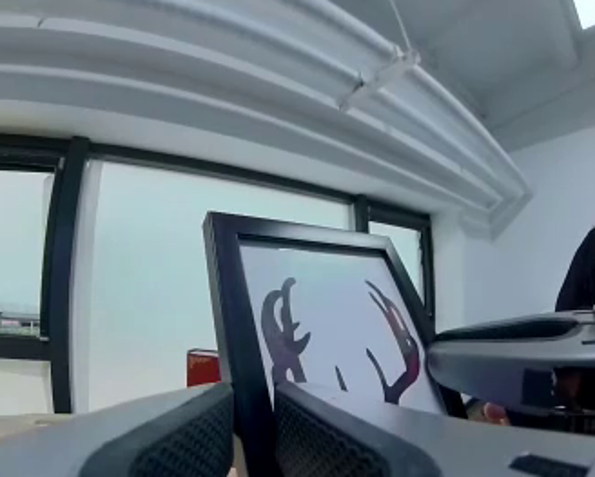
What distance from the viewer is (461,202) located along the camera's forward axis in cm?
233.4

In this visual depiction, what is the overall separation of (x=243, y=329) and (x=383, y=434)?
7.1 centimetres

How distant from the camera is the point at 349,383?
4.96 inches

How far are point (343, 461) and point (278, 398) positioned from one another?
0.038 metres

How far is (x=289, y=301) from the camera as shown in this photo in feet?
0.436

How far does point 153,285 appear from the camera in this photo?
110.3 cm

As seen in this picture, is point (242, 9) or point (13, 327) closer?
point (242, 9)

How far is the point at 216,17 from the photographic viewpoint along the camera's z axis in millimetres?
722

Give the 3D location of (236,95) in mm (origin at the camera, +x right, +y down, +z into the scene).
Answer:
(-251, -636, 1108)

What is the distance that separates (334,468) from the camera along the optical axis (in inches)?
2.57

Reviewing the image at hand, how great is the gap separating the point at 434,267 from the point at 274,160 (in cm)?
177.5

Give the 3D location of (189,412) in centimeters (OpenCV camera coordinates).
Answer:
(-3.1, 5.3, 7.0)

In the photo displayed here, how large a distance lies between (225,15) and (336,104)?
63.0 cm

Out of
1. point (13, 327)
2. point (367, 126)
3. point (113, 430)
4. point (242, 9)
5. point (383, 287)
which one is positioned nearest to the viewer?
point (113, 430)

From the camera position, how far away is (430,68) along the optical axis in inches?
91.72

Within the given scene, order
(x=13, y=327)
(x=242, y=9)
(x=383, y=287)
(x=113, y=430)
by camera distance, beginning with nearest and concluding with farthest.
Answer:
1. (x=113, y=430)
2. (x=383, y=287)
3. (x=242, y=9)
4. (x=13, y=327)

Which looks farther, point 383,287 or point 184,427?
point 383,287

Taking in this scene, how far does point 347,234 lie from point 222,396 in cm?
12.0

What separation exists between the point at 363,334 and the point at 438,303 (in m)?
2.478

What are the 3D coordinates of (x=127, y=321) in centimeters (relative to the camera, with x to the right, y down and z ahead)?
(-72.9, 36.6, 101.1)

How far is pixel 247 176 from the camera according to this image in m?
1.422

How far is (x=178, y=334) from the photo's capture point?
3.708ft

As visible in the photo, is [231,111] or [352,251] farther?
[231,111]
